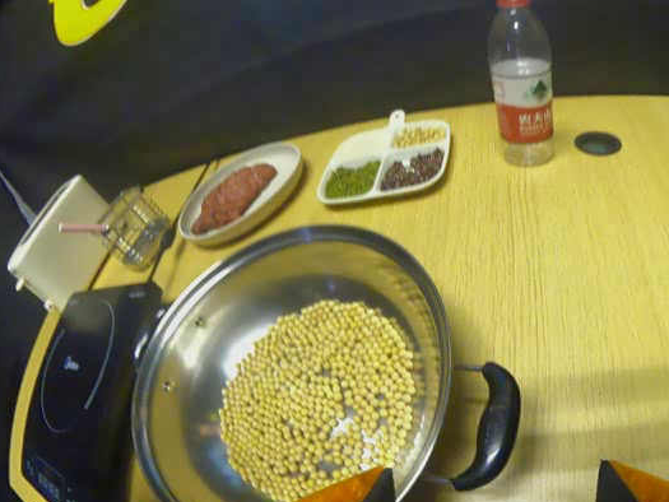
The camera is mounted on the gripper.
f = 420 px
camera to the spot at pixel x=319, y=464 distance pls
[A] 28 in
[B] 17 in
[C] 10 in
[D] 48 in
[C]
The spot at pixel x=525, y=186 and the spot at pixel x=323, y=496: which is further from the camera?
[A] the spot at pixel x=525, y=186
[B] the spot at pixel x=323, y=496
[A]
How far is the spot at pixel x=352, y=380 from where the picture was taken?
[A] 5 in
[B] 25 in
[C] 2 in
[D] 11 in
[D]
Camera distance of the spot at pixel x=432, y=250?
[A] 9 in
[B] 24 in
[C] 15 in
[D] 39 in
[C]
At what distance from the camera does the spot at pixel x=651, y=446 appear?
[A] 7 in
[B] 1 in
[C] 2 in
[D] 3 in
[A]
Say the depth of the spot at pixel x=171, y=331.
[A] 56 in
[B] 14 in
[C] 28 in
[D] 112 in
[B]
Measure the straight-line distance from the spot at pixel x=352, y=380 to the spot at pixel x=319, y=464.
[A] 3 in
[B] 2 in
[A]
